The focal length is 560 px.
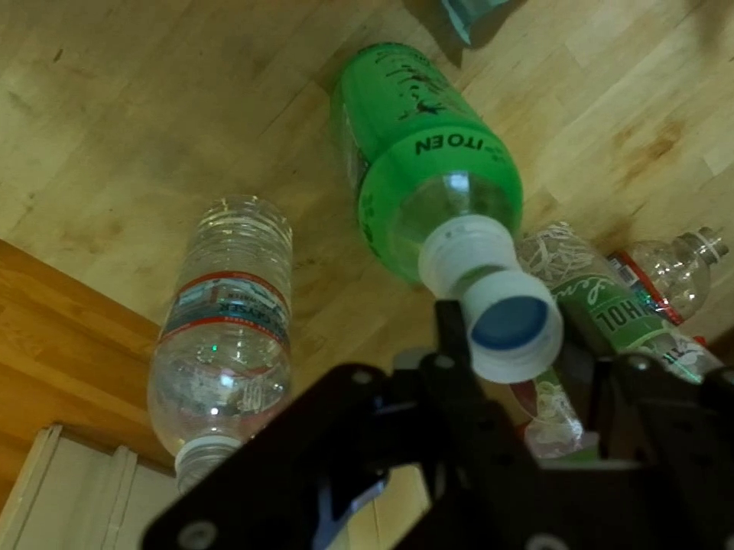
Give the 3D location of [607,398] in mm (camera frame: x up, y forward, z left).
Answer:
(-28, 125, -55)

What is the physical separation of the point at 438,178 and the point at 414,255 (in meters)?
0.028

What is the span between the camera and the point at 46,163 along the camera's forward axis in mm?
338

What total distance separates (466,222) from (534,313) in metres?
0.037

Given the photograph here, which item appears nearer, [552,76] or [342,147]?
[342,147]

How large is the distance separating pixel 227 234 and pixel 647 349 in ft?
0.747

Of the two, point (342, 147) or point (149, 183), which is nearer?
point (342, 147)

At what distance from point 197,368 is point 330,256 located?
173 millimetres

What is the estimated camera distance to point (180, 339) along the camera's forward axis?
0.245 m

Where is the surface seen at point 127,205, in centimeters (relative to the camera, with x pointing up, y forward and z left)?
(4.3, 35.8, 14.8)

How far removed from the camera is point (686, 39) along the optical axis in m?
0.339

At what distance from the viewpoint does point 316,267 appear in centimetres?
39.9

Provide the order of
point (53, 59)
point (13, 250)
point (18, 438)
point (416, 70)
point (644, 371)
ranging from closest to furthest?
point (644, 371), point (416, 70), point (53, 59), point (13, 250), point (18, 438)

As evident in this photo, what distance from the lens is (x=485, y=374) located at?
0.163 metres

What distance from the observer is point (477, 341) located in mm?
159

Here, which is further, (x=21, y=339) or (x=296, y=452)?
(x=21, y=339)

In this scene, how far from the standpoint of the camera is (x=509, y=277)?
15.4 centimetres

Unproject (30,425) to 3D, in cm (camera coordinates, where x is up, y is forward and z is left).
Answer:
(-42.2, 163.0, 93.3)

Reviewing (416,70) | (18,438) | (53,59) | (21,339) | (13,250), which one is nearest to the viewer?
(416,70)

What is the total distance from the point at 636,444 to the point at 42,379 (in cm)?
172.6

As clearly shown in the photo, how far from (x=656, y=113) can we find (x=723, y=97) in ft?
0.157

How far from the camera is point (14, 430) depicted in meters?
1.634

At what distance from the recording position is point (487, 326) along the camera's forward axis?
0.159 m
